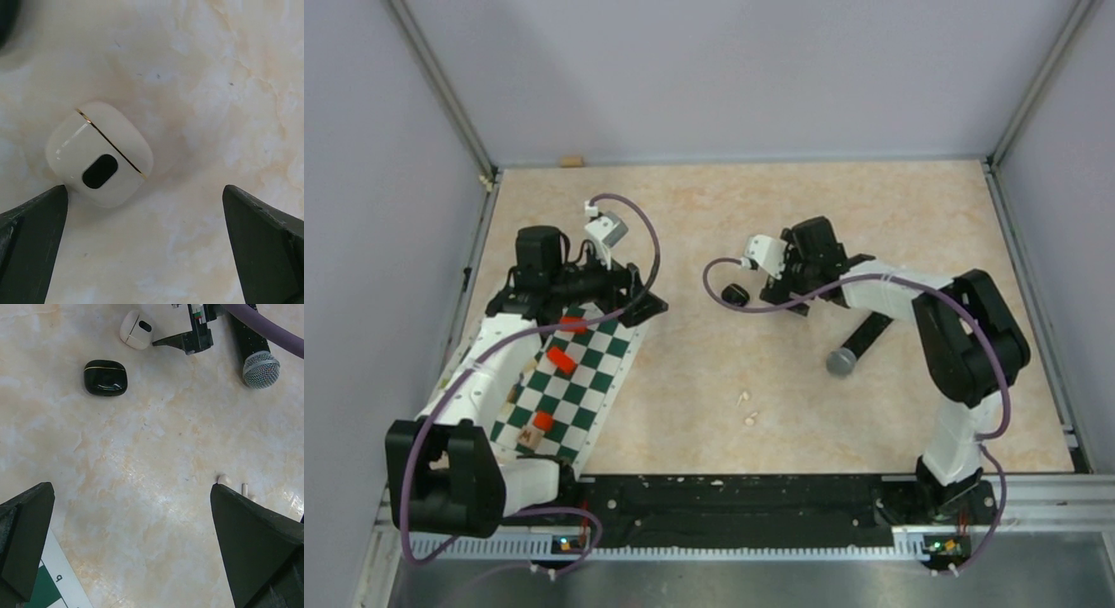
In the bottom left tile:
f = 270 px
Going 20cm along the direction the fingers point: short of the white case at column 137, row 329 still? yes
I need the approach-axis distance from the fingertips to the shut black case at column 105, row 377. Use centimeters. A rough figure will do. ~20cm
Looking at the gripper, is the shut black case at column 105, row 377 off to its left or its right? left
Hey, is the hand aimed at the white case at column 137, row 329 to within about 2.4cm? no
